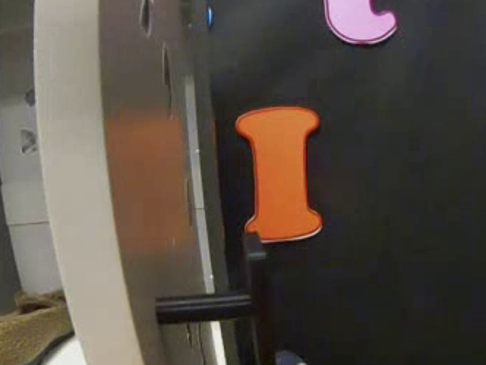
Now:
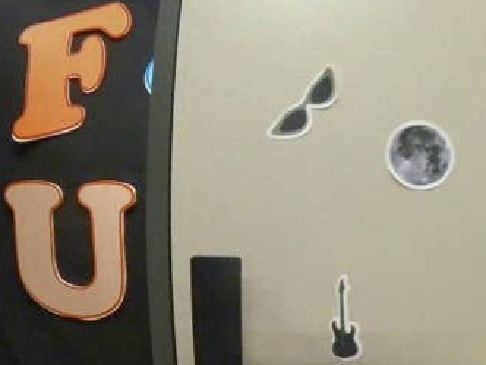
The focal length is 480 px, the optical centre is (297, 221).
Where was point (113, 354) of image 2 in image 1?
out of view
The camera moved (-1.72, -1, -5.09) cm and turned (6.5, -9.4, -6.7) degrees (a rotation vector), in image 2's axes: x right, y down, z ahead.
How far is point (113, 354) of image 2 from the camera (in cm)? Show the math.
Same point in image 1: out of view, so can't triangulate
Depth ~ 68.4 cm
